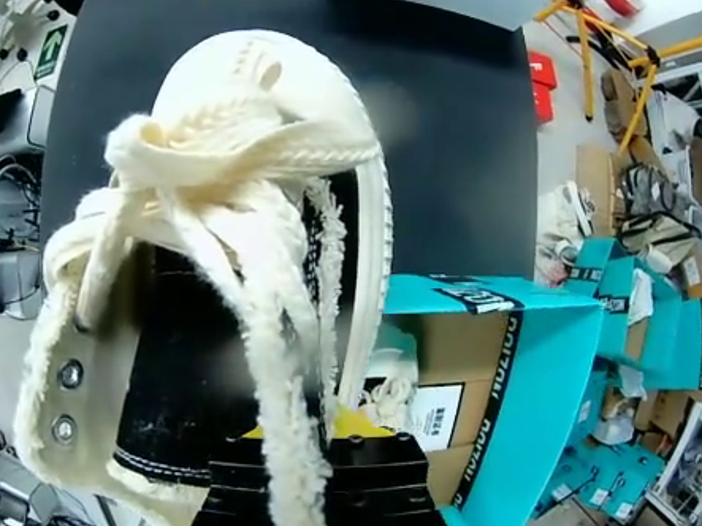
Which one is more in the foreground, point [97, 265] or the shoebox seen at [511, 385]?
point [97, 265]

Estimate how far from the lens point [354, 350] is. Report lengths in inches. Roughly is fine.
4 in

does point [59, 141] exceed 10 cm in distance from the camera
yes

